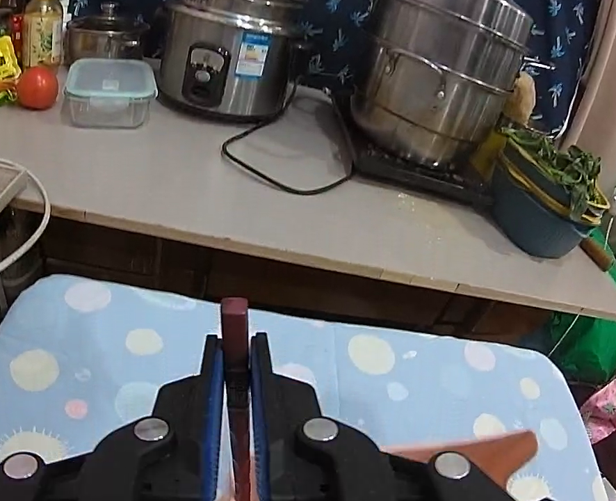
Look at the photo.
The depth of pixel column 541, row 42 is 85 centimetres.
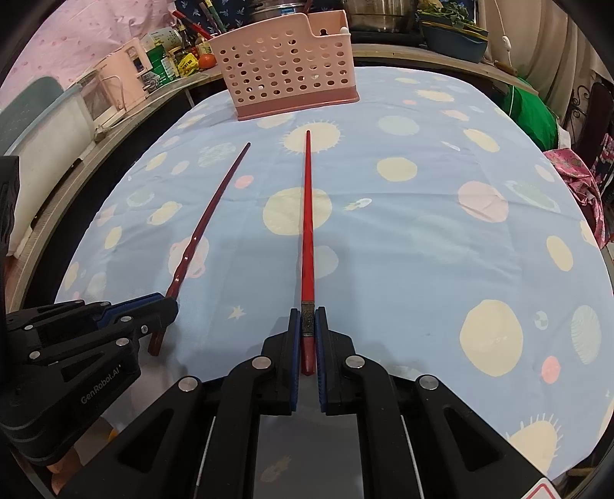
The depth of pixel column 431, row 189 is 17 centimetres.
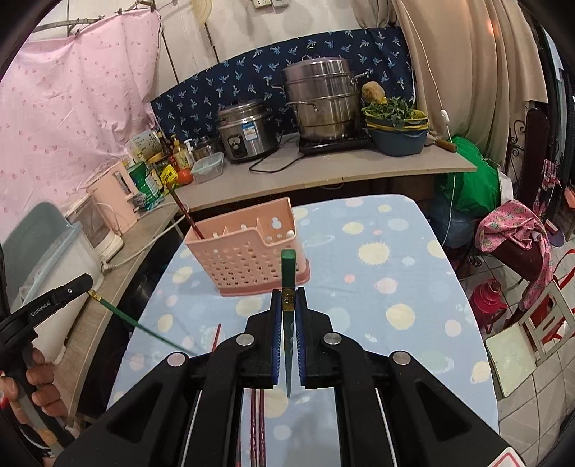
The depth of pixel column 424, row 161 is 61 centimetres.
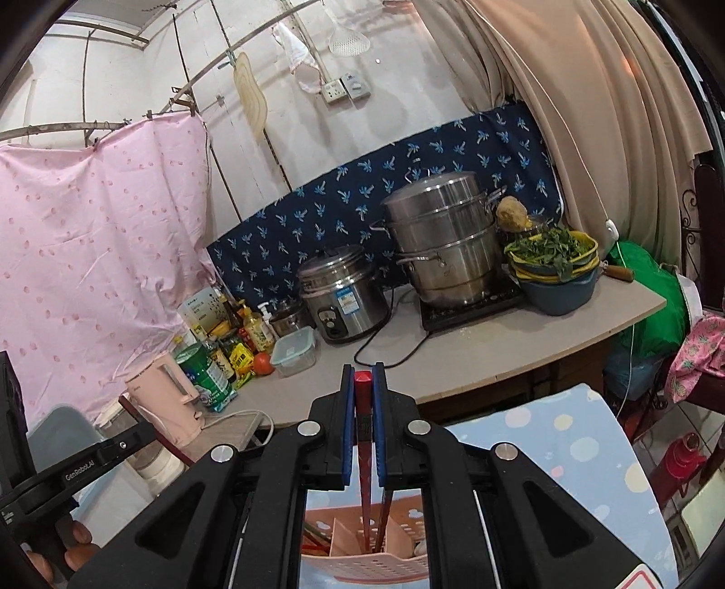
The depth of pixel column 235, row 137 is 101 centimetres.
